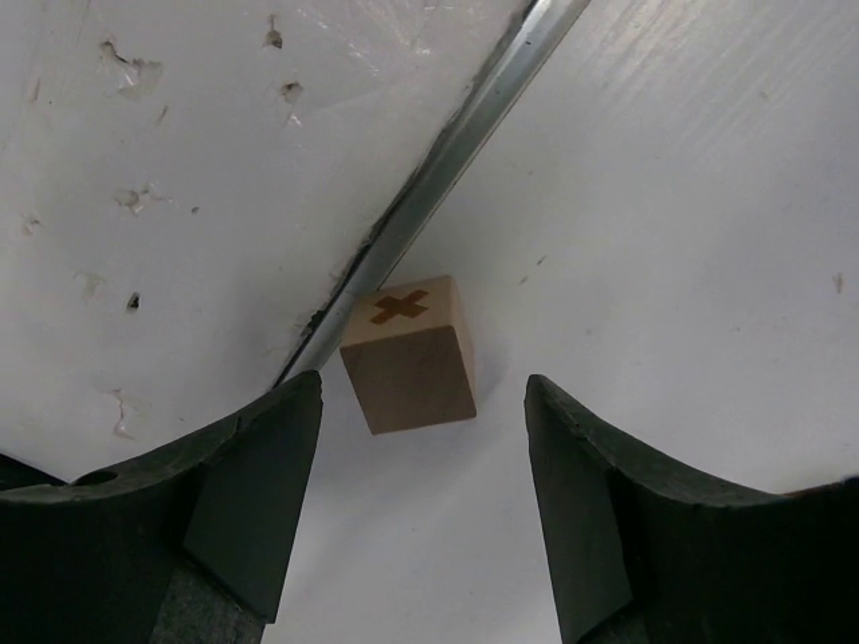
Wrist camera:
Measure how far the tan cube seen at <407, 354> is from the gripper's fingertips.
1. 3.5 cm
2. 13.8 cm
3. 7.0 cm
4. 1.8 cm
4. 1.8 cm
